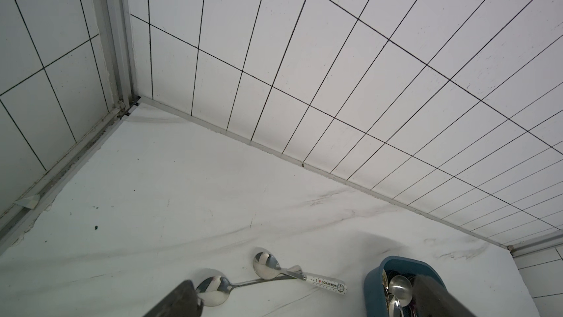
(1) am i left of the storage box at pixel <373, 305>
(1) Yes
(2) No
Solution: 1
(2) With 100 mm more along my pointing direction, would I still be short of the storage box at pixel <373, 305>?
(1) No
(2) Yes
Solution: 2
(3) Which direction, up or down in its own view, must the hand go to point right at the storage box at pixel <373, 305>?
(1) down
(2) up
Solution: 1
